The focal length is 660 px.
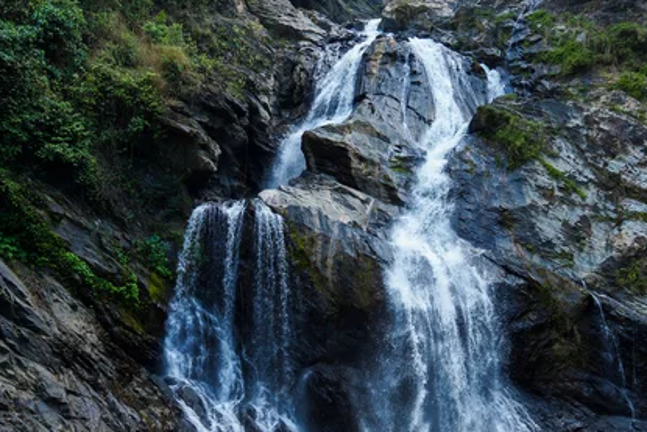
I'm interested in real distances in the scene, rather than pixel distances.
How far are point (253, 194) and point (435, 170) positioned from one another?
640 cm

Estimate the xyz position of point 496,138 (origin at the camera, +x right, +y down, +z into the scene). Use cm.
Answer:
(565, -255, 2129)

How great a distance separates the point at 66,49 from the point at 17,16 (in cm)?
172

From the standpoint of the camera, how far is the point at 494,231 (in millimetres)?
18803

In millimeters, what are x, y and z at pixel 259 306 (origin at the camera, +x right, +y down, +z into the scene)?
(-1658, 2358, 17308)

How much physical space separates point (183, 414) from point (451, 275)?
765cm

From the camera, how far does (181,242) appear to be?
1881 centimetres

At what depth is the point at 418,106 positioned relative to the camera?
2441 centimetres

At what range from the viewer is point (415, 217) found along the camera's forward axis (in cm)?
1962

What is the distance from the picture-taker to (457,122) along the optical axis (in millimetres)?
24252

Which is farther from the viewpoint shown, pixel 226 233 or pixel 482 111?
pixel 482 111

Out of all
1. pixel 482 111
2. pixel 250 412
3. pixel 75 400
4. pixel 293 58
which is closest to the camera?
pixel 75 400

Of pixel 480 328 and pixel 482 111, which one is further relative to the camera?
pixel 482 111

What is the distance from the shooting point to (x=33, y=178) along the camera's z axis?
16416 millimetres

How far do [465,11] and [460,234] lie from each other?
16758 millimetres

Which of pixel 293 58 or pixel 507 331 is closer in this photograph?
pixel 507 331

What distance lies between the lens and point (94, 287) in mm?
15755

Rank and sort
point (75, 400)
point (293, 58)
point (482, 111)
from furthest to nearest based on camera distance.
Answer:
1. point (293, 58)
2. point (482, 111)
3. point (75, 400)

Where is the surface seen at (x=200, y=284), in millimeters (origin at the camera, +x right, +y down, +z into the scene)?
(-3325, 1857, 18035)

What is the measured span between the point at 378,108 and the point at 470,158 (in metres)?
4.11

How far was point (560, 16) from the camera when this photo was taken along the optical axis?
94.7 feet

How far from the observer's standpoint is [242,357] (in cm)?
1719

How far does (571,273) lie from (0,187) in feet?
46.8
